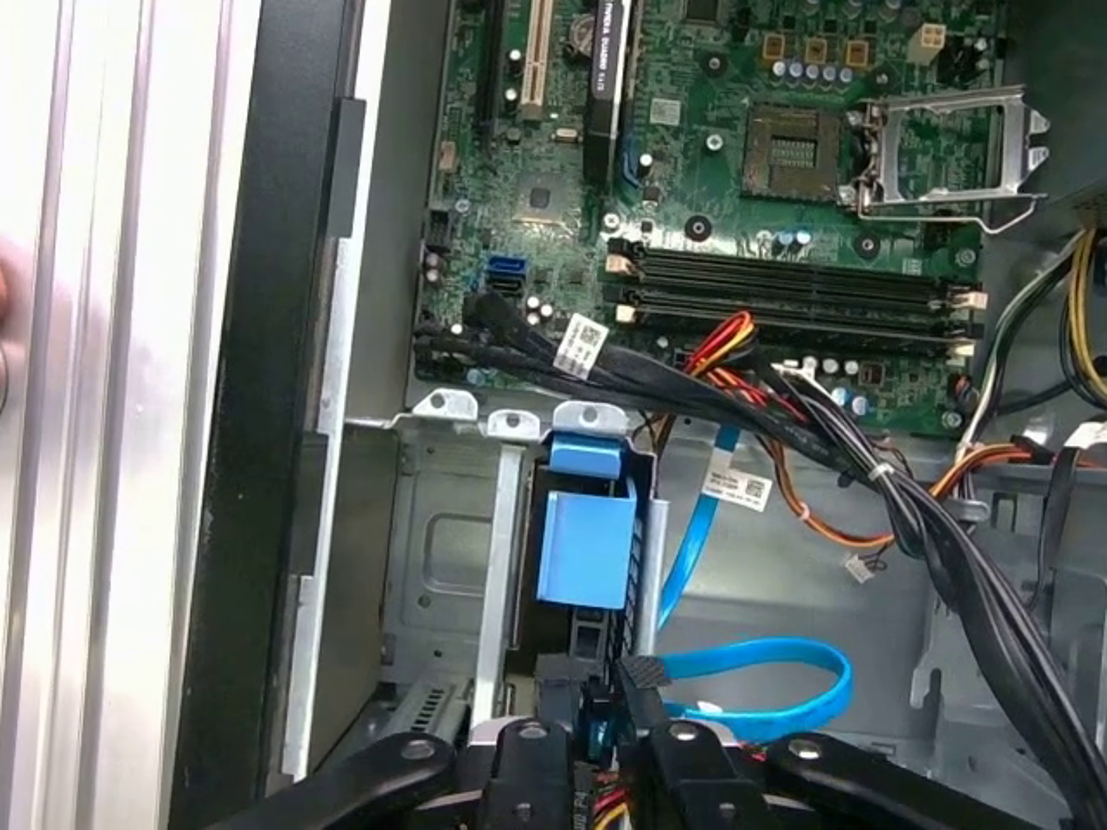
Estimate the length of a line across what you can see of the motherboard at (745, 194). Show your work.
Real size ≈ 23.3 cm
Endpoints: (435, 161), (985, 220)
Size in the image = √((985 - 435)² + (220 - 161)²) = 553 px
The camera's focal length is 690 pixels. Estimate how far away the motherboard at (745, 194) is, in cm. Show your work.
Depth = focal length × real size / size in the image = 690 × 23.3 / 553 = 29.1 cm
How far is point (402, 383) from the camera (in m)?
0.299
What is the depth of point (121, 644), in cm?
32.4
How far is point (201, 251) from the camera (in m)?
0.326
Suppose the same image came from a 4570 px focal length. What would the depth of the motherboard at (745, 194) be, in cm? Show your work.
Depth = focal length × real size / size in the image = 4570 × 23.3 / 553 = 192.6 cm
